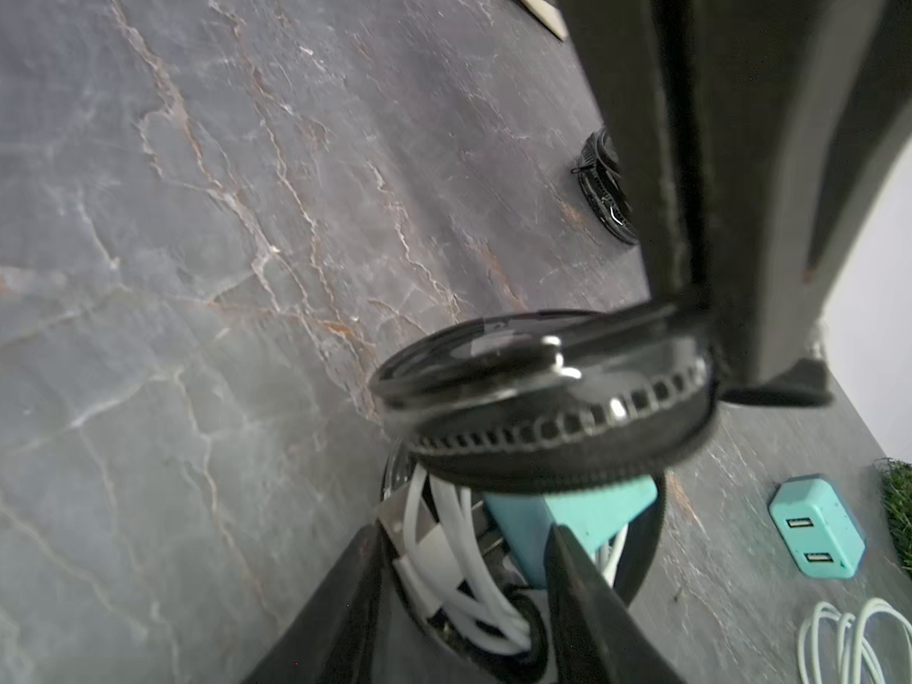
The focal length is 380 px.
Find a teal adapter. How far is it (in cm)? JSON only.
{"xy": [824, 537], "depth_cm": 21.5}
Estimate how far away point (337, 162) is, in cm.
16.3
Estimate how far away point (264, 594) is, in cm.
9.1
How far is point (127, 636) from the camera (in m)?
0.077
